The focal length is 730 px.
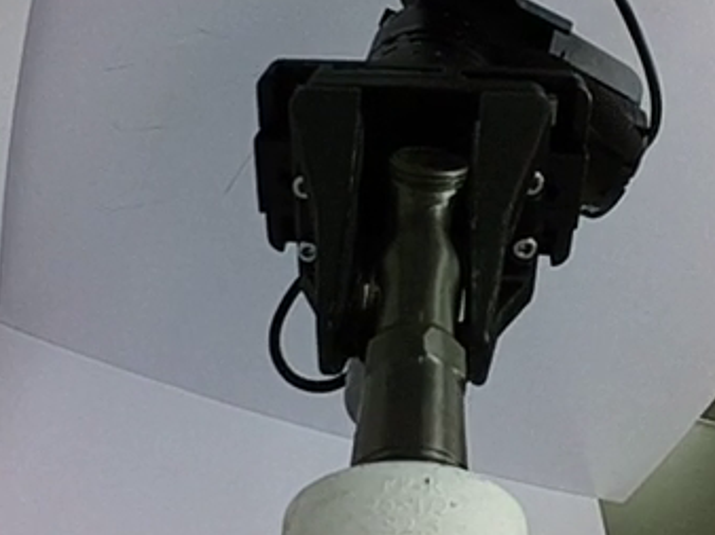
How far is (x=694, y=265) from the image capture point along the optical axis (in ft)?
2.655

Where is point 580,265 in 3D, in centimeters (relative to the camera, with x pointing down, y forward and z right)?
(-0.1, 81.2, 25.6)

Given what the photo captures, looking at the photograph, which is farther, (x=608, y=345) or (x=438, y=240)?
(x=608, y=345)

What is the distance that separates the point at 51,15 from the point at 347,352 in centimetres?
65.0

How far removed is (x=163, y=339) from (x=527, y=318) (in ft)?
1.485

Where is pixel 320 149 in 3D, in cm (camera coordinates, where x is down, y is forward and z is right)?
(-2.9, 17.9, -0.9)

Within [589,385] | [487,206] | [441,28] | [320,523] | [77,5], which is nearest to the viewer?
[320,523]

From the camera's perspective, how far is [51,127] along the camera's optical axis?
2.419 ft

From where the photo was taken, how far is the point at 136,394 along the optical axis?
3.077 ft

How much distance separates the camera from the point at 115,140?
0.747m

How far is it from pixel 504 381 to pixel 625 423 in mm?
205

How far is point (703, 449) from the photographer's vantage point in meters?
1.353

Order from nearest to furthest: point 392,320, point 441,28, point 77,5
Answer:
point 392,320
point 441,28
point 77,5

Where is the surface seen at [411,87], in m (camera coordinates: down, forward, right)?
(-0.048, 0.192, 0.014)

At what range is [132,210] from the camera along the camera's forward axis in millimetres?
796

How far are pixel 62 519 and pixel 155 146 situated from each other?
1.409ft

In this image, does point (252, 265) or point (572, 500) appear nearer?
point (252, 265)

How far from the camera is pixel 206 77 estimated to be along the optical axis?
2.310ft

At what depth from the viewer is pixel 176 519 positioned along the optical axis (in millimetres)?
814

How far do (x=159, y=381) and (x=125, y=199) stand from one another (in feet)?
0.929

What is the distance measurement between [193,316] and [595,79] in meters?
0.679

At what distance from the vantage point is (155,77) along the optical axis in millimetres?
704

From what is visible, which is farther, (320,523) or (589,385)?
(589,385)
